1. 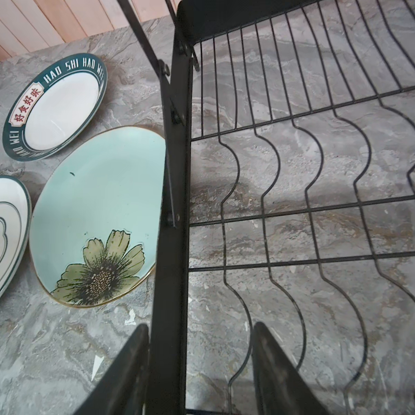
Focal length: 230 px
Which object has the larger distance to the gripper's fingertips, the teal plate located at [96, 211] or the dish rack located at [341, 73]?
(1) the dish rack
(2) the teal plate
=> (1)
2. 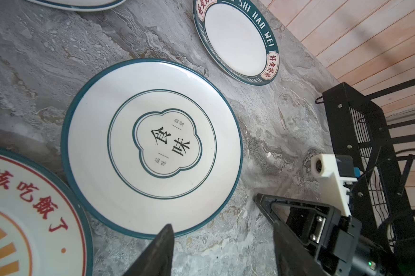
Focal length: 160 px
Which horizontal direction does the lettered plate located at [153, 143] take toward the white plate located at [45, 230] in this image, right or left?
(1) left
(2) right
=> (1)
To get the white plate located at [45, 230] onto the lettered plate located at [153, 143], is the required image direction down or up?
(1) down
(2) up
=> (2)
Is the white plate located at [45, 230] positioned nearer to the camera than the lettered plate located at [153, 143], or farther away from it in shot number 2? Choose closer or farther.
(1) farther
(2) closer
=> (2)
